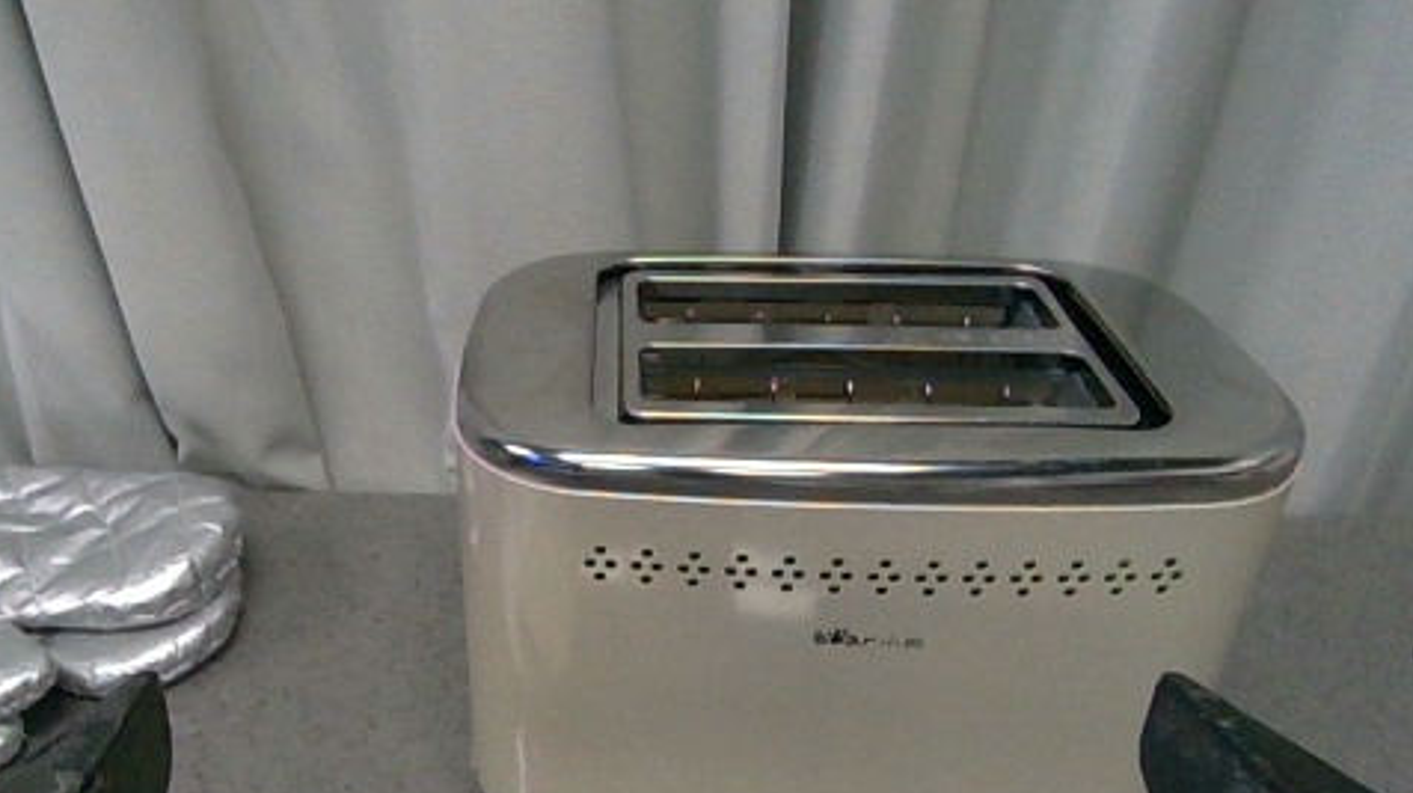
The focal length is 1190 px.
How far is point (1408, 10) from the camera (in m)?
0.50
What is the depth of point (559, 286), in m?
0.42
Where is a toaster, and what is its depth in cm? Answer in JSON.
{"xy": [847, 550], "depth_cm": 33.1}
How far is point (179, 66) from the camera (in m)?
0.53
